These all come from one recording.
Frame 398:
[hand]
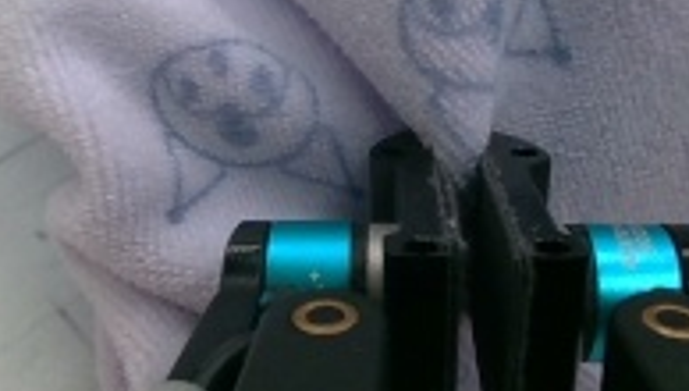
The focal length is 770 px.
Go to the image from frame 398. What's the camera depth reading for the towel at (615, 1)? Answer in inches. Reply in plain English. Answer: Close to 4.4 inches.
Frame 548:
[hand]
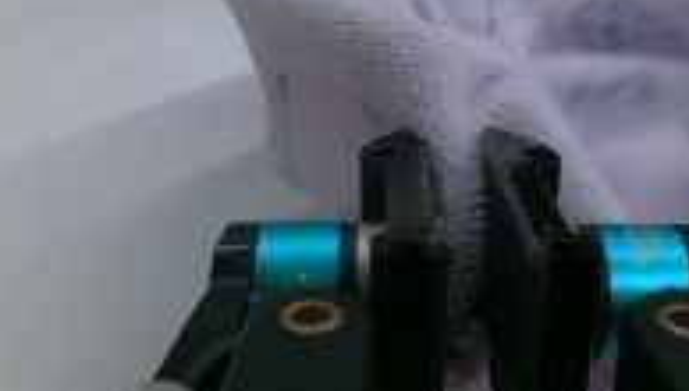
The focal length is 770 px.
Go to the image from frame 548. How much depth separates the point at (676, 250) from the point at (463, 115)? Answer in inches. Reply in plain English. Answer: Approximately 1.3 inches.
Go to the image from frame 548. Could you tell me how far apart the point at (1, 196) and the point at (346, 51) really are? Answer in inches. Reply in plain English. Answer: Approximately 5.3 inches.
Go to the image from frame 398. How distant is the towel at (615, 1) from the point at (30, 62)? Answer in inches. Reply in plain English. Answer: About 3.2 inches.
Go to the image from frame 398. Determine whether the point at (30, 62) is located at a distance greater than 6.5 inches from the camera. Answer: no
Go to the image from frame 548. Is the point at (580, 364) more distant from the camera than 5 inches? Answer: no
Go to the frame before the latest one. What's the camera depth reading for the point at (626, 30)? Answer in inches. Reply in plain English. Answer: About 4.5 inches from the camera.
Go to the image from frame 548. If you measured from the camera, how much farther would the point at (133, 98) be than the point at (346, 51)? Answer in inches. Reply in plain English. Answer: It's 5.0 inches farther away.
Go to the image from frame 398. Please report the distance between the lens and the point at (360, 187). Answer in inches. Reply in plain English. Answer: It's 4.4 inches away.
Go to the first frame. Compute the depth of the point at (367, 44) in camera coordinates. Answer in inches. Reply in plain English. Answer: About 4.0 inches.
